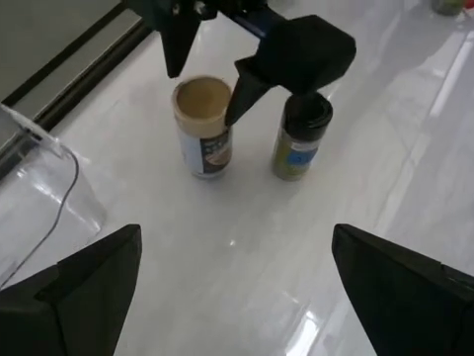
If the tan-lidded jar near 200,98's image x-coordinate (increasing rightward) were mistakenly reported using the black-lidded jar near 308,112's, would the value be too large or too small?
too large
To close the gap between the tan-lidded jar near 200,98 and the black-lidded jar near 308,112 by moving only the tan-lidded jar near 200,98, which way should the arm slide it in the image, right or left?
right
